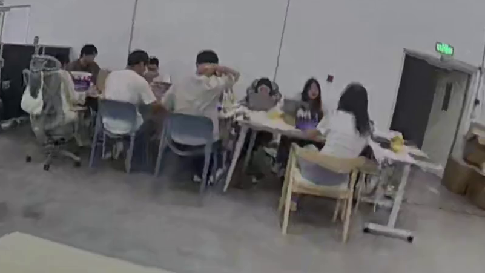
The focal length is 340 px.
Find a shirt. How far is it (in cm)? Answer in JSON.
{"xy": [195, 95], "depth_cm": 282.1}
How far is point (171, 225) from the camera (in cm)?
257.9
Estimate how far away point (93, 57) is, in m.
4.168
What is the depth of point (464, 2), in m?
4.990
